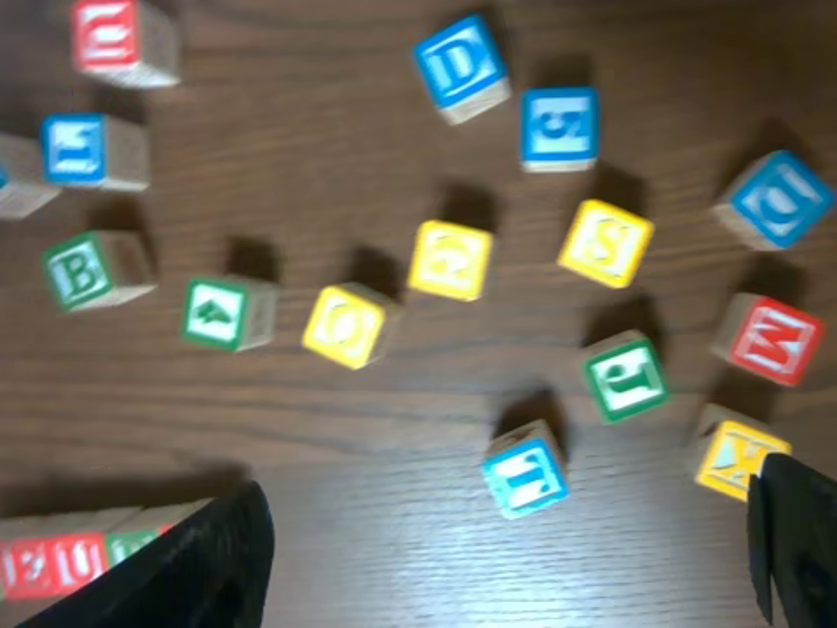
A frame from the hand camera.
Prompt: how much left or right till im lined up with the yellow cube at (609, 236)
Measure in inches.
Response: That's 1.8 in to the right.

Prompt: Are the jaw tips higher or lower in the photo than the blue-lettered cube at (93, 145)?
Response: In the photo, the jaw tips appear lower than the blue-lettered cube at (93, 145).

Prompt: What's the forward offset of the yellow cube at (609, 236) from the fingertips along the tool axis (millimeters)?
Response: 160 mm along the approach axis.

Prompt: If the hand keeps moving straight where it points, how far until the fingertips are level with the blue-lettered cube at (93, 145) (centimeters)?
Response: Roughly 19.5 cm.

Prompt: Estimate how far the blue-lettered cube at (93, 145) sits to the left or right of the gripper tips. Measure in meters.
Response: Should be 0.188 m to the left.

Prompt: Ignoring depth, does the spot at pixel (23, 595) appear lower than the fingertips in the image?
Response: Yes.

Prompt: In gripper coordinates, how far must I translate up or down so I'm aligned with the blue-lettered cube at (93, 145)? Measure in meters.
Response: It's 0.033 m up.

